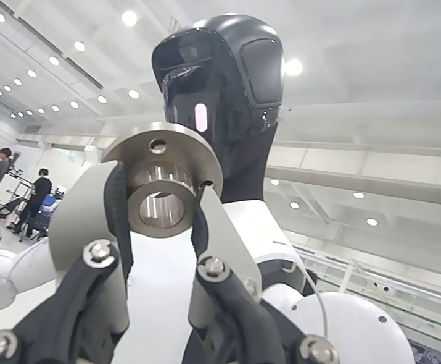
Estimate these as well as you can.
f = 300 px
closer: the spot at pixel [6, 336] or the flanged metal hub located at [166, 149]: the spot at pixel [6, 336]
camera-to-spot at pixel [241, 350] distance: 0.07 m
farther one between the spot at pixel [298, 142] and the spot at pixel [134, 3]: the spot at pixel [298, 142]
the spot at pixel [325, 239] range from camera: 8.37 m
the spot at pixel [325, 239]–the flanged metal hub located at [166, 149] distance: 8.82 m
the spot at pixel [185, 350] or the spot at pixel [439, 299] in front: the spot at pixel [185, 350]
